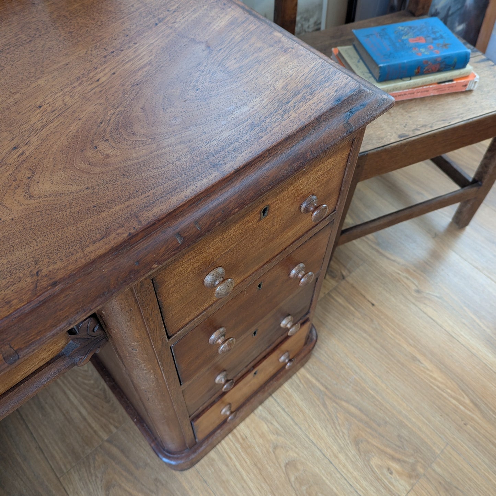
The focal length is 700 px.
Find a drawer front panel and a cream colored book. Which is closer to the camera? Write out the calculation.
Drawer front panel: at (247, 241), depth ≈ 83.2 cm
Cream colored book: at (395, 84), depth ≈ 115.0 cm
Comparison: 83.2 < 115.0
Closer: drawer front panel
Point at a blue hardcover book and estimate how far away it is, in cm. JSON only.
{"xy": [410, 49], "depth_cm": 116.9}
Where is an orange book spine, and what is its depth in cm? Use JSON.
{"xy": [439, 88], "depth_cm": 117.2}
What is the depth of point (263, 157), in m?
0.766
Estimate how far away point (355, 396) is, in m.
1.249
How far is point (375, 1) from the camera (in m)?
1.488
